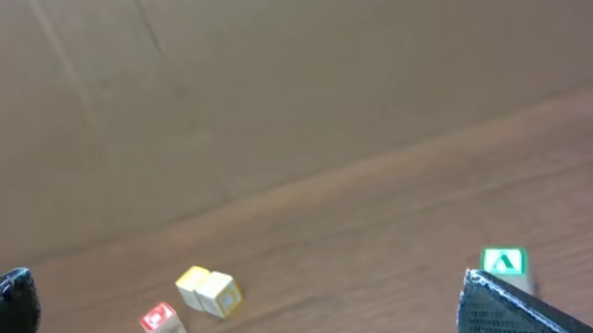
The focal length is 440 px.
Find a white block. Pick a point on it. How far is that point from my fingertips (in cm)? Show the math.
Where the fingertips would meet: at (245, 293), depth ≈ 9.5 cm
White block: at (218, 292), depth ≈ 42.9 cm
Forward = object depth - fingertip depth = 42.9 - 9.5 = 33.4 cm
Right of the fingertips ≈ -2.7 cm
Down from the fingertips ≈ 12.1 cm
Total distance = √(forward² + right² + down²) = √(33.4² + (-2.7)² + 12.1²) = 35.6 cm
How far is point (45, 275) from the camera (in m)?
0.70
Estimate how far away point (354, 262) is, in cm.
43.3
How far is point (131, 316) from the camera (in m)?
0.50
